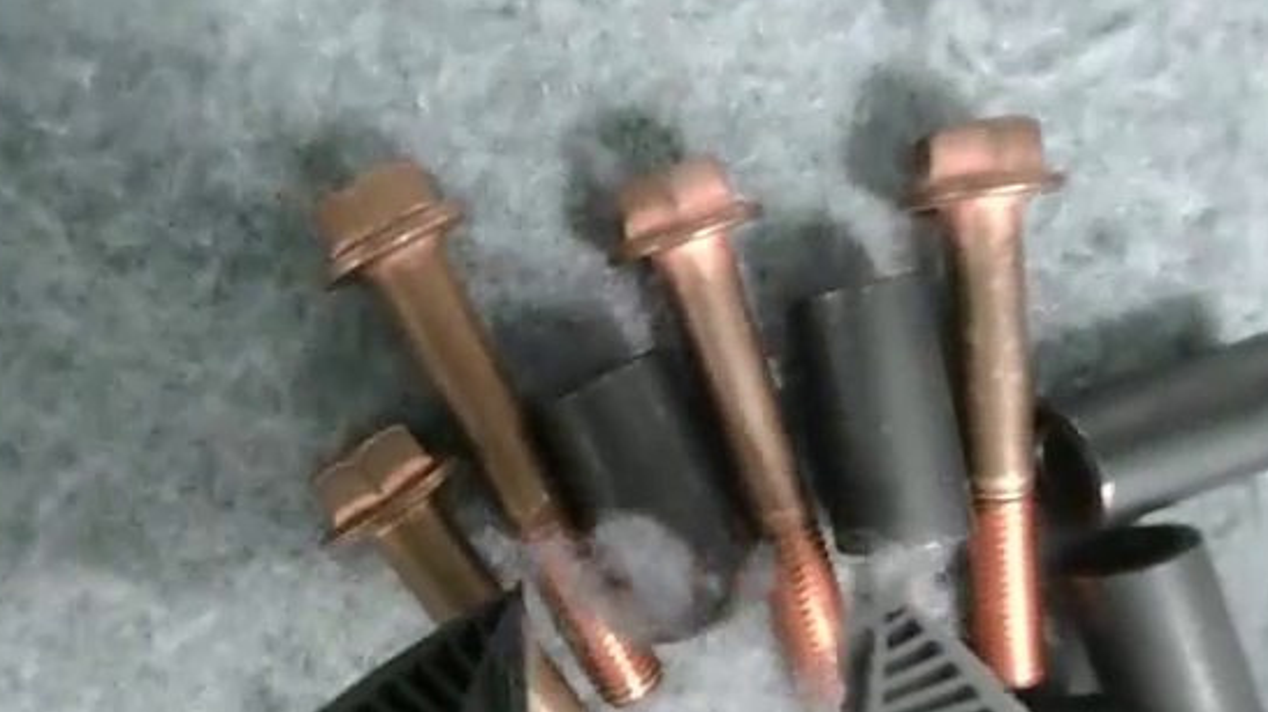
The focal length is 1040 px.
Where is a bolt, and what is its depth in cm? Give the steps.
Pixel: (984, 168)
Edges: (973, 637), (988, 118)
Size in the image = √((988 - 973)² + (637 - 118)²) = 519 px
Physical size ≈ 6.8 cm
Depth = focal length × physical size / size in the image = 1040 × 6.8 / 519 = 13.6 cm
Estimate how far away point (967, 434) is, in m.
0.14
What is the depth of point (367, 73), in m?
0.13
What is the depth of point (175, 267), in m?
0.13
